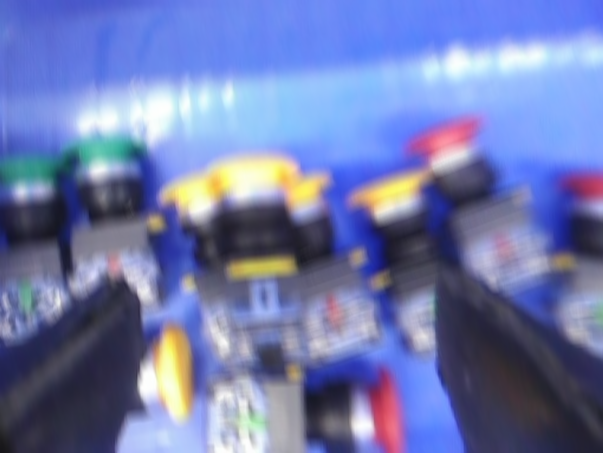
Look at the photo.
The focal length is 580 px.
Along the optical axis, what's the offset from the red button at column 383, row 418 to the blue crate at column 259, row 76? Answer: around 5.1 centimetres
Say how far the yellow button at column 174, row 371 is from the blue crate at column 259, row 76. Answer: around 14.7 centimetres
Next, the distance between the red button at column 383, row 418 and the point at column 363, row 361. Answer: around 3.3 centimetres
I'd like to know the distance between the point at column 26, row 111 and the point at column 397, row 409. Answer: around 22.0 centimetres
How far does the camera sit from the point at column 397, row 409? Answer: around 23.8 centimetres
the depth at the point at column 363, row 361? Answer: around 26.6 centimetres
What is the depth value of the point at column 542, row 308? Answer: around 27.1 centimetres
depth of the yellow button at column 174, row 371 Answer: around 23.6 centimetres
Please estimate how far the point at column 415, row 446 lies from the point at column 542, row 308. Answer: around 8.4 centimetres
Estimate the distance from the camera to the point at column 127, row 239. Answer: around 24.4 centimetres
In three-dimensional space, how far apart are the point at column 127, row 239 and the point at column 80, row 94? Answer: around 9.0 centimetres
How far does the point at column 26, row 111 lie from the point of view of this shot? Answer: around 28.1 centimetres
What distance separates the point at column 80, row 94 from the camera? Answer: around 28.4 centimetres
